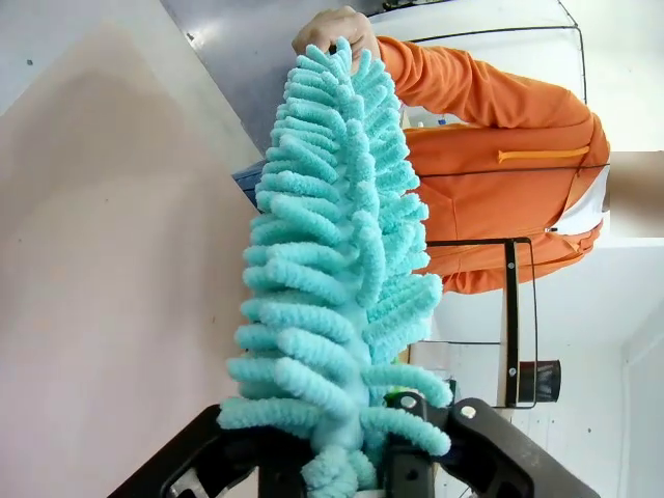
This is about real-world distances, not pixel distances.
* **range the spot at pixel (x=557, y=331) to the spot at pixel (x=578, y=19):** 9.3 feet.
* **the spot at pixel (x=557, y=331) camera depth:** 10.6 feet.
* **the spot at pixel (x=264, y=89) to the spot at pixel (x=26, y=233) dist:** 6.8 feet.
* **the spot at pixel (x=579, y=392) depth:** 10.7 feet.
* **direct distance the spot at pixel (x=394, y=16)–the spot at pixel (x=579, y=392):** 12.6 feet.
